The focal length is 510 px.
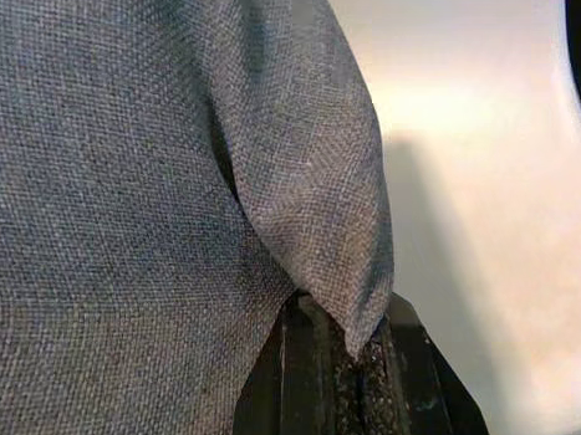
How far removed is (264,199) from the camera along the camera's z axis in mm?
91

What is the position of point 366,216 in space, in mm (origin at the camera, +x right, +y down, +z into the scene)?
(13, 0, 84)

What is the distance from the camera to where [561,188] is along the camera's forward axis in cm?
44.3

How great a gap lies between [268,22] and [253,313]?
2.36 inches

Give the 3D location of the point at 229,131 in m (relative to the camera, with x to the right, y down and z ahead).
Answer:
(-0.011, -0.016, 0.095)

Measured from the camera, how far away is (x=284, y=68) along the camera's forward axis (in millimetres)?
101

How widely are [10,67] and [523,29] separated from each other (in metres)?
0.53

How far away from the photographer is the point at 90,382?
0.08 m

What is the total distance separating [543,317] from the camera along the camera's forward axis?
1.228 feet

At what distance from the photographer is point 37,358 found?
77mm

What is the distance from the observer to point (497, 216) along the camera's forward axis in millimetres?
444

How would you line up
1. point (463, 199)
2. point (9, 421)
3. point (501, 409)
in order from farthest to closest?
point (463, 199)
point (501, 409)
point (9, 421)

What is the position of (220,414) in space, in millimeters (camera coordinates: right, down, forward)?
(-13, 36, 91)

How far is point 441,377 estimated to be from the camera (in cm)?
7.4

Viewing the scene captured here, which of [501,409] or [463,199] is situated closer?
[501,409]

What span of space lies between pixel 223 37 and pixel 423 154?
43.9cm

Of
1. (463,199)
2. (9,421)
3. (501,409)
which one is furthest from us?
(463,199)

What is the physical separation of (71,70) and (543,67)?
1.717ft

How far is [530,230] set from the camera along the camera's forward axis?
16.79 inches

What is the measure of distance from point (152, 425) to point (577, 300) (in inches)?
14.99

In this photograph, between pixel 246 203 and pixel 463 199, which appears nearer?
pixel 246 203

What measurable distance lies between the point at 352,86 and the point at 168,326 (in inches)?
2.28
